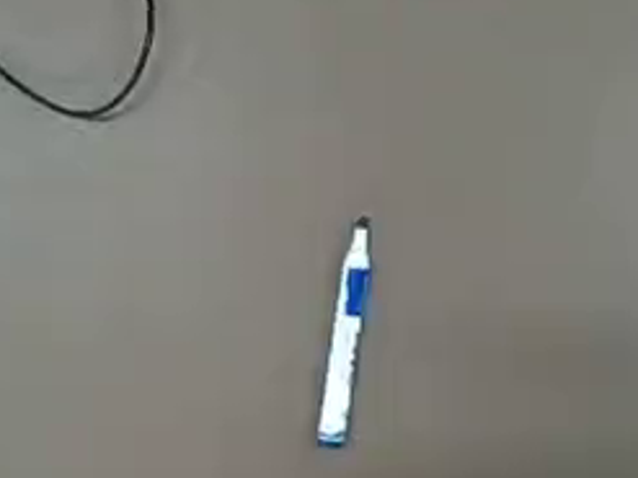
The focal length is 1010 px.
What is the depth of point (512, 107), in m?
0.588
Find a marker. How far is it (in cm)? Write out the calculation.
Location: (355, 270)
Opposite edges: (330, 446), (363, 219)
Size in pixels = sqrt((363 - 330)^2 + (446 - 219)^2) = 229 px
True size ≈ 13.7 cm
Depth = focal length * true size / size in pixels = 1010 * 13.7 / 229 = 60.4 cm
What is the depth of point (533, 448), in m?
0.611
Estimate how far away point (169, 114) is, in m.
0.589
